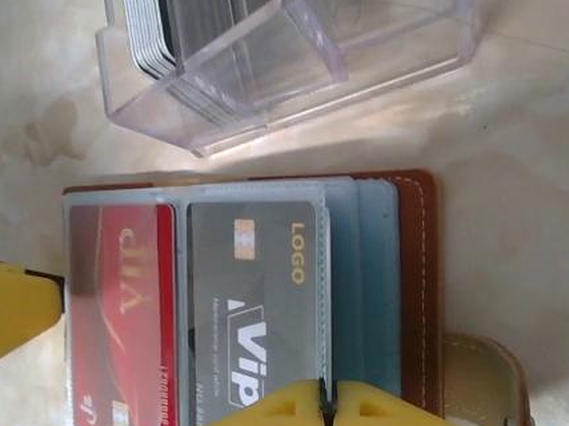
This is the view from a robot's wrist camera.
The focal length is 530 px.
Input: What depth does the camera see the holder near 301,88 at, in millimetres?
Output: 145
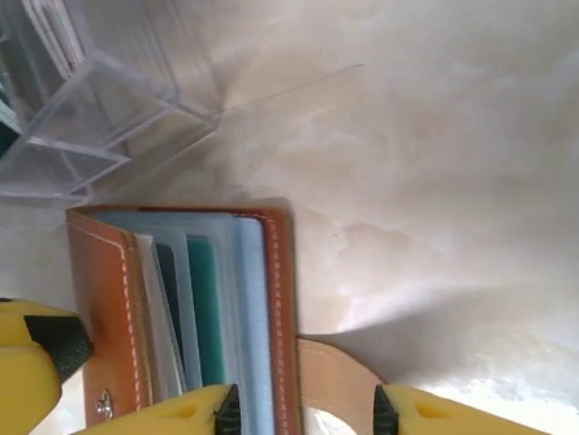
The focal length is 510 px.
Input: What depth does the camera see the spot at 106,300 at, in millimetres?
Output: 149
